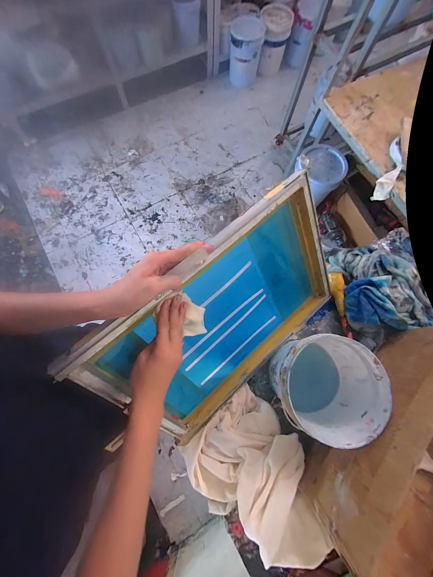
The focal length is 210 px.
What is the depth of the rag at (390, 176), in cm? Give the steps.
Edge pixels: (399, 137), (375, 201)
Physical size ≈ 32.0 cm
Apparent size = sqrt((399 - 375)^2 + (201 - 137)^2) = 68 px
Distance = focal length * physical size / apparent size = 210 * 32.0 / 68 = 98.8 cm
